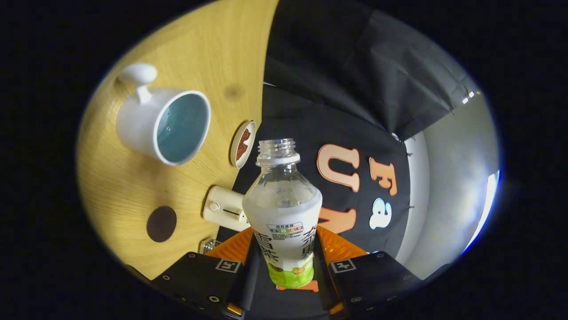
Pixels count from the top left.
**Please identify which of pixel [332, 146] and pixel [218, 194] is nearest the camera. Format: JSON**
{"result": "pixel [218, 194]"}

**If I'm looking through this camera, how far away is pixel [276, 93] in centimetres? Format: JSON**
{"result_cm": 97.0}

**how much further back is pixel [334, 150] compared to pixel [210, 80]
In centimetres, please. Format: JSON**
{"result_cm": 68.5}

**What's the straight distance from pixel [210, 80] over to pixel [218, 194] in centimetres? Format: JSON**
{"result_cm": 31.2}

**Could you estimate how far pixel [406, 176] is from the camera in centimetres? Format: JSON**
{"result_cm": 105.5}

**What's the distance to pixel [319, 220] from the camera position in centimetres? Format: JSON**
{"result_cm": 64.7}

